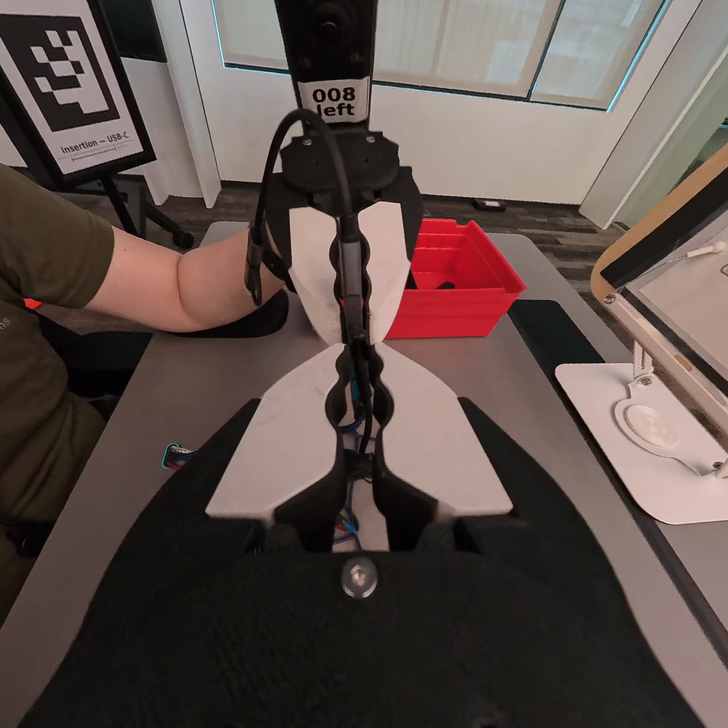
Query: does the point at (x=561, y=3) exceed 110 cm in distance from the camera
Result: yep
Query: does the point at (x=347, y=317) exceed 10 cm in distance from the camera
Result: yep
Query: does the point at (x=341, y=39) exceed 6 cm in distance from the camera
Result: yep
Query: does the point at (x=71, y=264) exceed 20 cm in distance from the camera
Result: yep
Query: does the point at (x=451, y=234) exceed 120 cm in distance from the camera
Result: nope
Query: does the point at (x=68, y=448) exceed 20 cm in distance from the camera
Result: yep
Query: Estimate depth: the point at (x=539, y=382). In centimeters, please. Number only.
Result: 44.8
